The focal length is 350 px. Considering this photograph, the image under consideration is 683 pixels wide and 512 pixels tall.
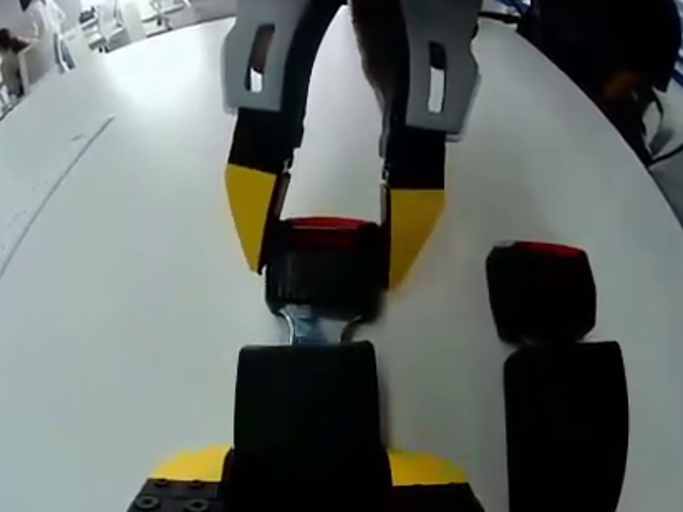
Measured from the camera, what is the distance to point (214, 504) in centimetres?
6.4

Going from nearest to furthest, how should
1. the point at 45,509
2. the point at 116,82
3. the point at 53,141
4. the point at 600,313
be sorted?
1. the point at 45,509
2. the point at 600,313
3. the point at 53,141
4. the point at 116,82

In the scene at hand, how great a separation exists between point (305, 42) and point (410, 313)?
123 mm

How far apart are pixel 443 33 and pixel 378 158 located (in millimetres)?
123

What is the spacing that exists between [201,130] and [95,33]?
4.536 metres

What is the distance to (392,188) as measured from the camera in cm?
13.1

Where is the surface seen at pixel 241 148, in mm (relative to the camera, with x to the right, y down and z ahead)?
(-37, -42, 126)

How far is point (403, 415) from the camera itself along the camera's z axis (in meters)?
0.127

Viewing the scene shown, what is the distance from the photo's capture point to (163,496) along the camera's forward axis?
0.205 ft

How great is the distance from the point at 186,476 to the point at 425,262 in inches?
5.54

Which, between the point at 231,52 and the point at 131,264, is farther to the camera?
the point at 131,264

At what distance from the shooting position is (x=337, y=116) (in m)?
0.267

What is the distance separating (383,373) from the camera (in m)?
0.138

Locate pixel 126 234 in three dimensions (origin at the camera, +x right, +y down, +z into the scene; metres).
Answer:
(-0.136, -0.016, 0.194)

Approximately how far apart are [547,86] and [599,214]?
22.1 cm

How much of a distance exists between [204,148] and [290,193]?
9.6cm

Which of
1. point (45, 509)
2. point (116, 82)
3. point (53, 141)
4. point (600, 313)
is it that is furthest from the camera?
point (116, 82)

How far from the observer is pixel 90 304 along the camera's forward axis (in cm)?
16.1

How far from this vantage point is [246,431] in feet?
0.323

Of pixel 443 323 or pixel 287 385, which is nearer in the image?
pixel 287 385

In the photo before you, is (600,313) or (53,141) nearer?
(600,313)

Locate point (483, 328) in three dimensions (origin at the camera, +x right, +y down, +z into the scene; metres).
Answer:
(0.066, 0.032, 0.149)

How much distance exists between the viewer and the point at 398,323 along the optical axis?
15.2 centimetres
